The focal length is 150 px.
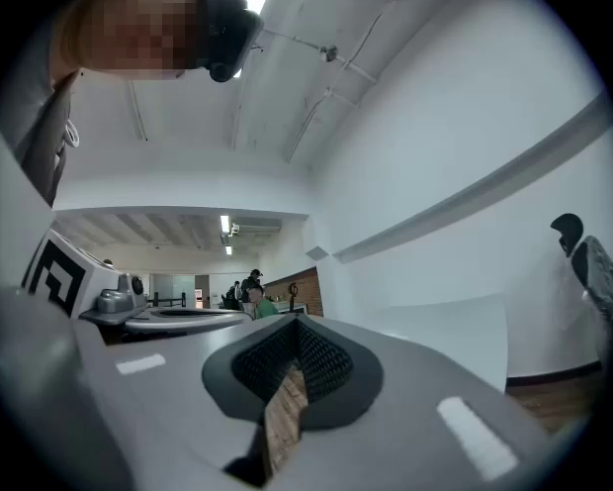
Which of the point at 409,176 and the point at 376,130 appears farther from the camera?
the point at 376,130

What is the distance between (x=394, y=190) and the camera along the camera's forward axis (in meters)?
1.178

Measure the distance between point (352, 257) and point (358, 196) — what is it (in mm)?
777

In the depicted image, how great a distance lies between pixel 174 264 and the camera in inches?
206.44

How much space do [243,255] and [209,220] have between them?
2.689 m

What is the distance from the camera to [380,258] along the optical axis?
1514 mm

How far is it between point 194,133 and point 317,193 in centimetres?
217.8

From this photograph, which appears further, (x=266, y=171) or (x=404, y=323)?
(x=266, y=171)

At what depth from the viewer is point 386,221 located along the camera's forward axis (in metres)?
1.275

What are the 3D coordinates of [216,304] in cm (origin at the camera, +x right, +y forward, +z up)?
(-380.6, 551.0, -250.8)

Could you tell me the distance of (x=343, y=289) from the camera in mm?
1943

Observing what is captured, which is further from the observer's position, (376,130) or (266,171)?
(266,171)

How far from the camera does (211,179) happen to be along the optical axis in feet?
5.593

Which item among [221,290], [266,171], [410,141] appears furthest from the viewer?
[221,290]

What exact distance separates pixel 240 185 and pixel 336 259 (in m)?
1.682

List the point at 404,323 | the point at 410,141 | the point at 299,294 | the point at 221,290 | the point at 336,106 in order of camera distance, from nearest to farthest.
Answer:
the point at 410,141 → the point at 404,323 → the point at 336,106 → the point at 299,294 → the point at 221,290

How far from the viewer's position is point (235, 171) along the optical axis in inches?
74.26

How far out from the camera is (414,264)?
1.171m

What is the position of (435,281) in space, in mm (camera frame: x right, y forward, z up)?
(1061, 997, -301)

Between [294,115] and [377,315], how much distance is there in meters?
2.799

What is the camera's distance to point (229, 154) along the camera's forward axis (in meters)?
1.907

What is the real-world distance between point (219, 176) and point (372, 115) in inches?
80.34

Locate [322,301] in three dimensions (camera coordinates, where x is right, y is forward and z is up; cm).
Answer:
(24.8, 218.1, -84.6)
